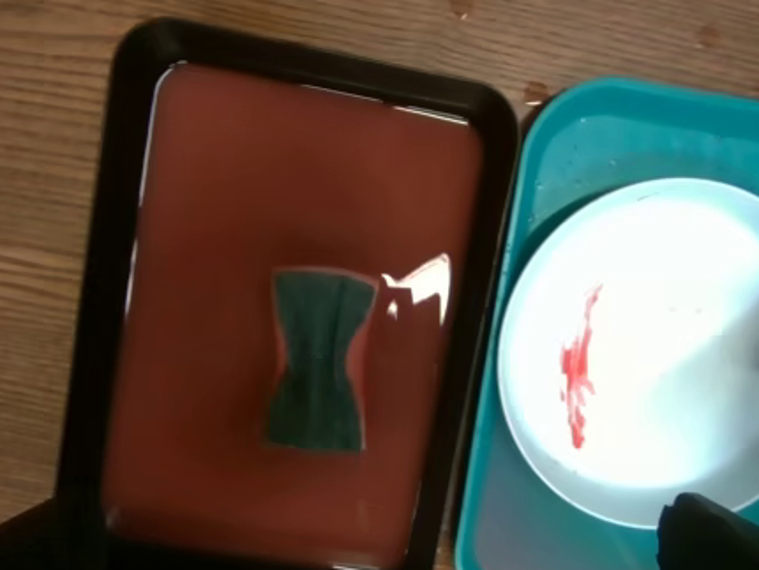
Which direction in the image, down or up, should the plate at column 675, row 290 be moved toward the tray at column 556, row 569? down
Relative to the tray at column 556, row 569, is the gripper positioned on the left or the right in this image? left
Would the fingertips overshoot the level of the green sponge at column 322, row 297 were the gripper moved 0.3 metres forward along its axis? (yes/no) yes
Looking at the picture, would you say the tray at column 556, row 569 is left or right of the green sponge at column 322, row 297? right
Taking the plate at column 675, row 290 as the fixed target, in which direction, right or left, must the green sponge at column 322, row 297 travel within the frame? right
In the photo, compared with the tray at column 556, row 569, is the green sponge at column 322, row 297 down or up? up
